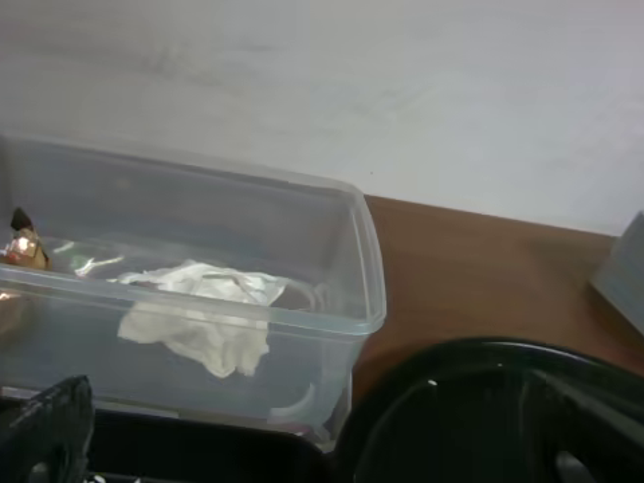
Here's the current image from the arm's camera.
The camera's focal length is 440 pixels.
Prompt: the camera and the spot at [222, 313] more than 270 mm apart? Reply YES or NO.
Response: NO.

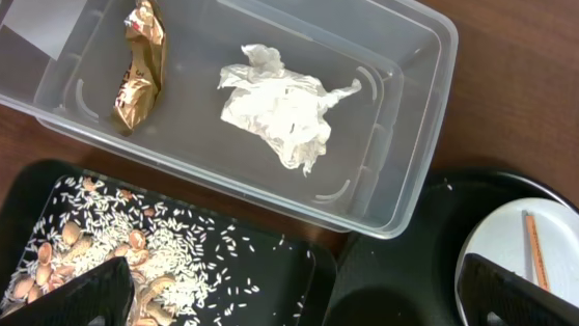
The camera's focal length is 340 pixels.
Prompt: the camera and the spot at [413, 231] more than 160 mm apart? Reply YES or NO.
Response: YES.

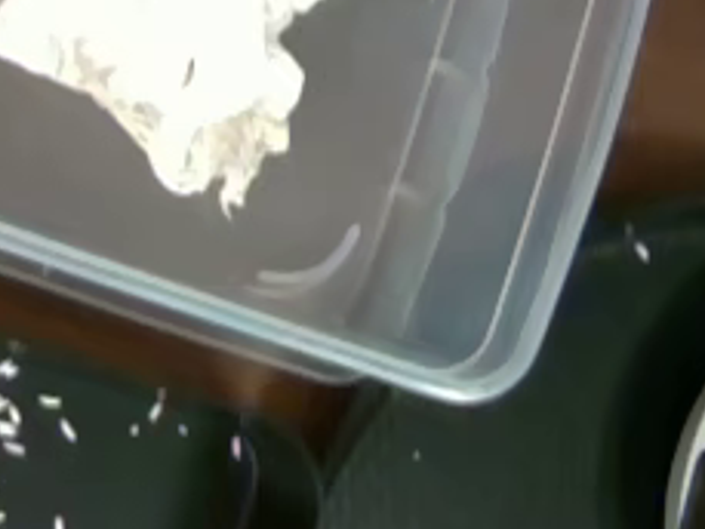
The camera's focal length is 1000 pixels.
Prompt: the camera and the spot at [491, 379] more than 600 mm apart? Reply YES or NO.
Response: NO.

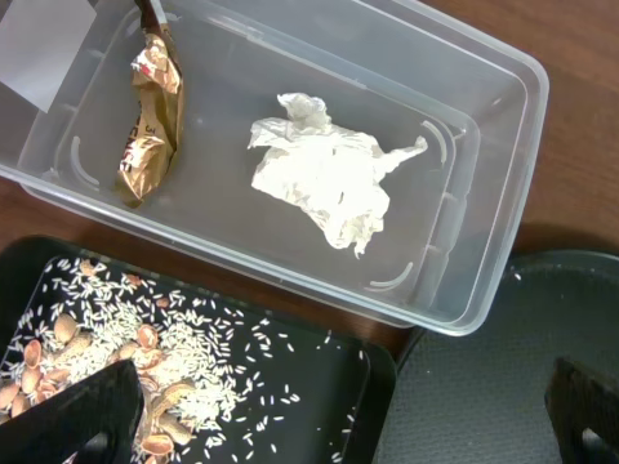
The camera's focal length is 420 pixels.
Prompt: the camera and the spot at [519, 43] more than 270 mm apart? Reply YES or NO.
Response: YES.

